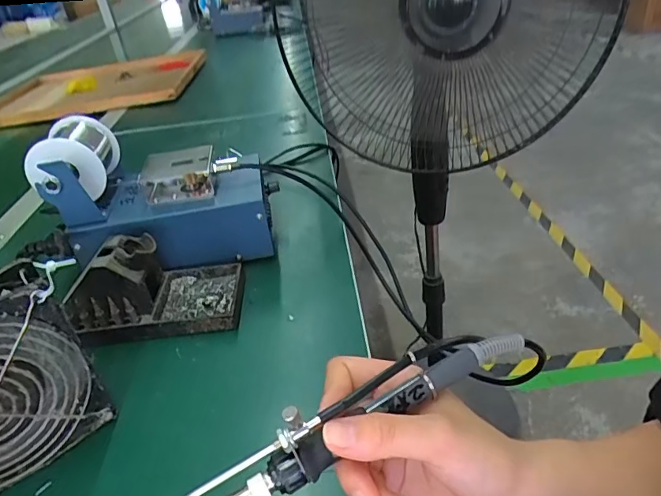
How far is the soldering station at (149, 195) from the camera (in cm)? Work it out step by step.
Opposite edges: (31, 187), (268, 192)
Actual size ~ 23.2 cm
Size in pixels = sqrt((268 - 31)**2 + (192 - 187)**2) = 237 px
Focal length ~ 480 px
Depth = focal length * actual size / size in pixels = 480 * 23.2 / 237 = 47.0 cm
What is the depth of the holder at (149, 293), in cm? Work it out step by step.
Opposite edges: (64, 302), (245, 280)
Actual size ~ 15.5 cm
Size in pixels = sqrt((245 - 64)**2 + (302 - 280)**2) = 182 px
Depth = focal length * actual size / size in pixels = 480 * 15.5 / 182 = 40.9 cm
